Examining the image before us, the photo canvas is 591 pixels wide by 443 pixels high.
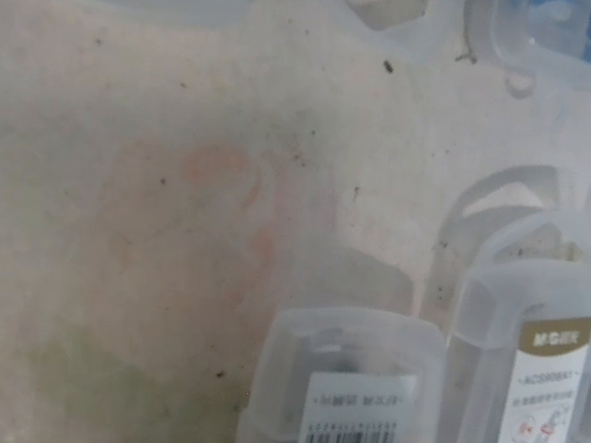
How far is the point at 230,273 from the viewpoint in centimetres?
9.2

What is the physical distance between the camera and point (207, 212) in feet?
0.291

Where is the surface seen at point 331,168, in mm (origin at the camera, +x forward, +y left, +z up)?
(95, -8, 10)

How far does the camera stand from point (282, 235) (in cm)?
9.4

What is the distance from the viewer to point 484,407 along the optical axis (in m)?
0.104

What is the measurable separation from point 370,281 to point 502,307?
0.107 feet

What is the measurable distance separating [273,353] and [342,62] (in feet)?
0.198

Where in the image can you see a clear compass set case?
[344, 426]

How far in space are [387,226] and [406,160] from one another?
0.049 ft

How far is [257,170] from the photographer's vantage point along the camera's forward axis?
0.297 feet

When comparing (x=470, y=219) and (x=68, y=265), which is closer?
(x=68, y=265)

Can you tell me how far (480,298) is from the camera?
107 millimetres

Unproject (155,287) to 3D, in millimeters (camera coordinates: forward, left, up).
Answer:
(88, 28, -13)

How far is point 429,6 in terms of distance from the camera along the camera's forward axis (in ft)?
0.294

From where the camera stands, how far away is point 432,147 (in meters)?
0.102

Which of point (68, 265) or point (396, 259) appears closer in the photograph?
point (68, 265)

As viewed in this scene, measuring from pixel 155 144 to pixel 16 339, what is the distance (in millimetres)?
43
